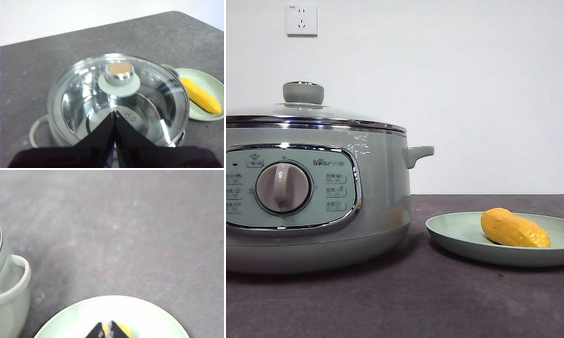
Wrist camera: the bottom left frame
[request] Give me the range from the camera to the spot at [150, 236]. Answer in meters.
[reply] Depth: 0.560 meters.
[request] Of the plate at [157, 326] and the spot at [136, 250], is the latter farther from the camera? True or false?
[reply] true
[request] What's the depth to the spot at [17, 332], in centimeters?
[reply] I'd say 38.3 centimeters.
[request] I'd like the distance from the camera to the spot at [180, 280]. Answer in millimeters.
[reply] About 475 millimeters.
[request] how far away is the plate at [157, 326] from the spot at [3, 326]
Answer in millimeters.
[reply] Roughly 187 millimeters in a straight line.
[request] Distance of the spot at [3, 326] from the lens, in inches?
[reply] About 14.0 inches.
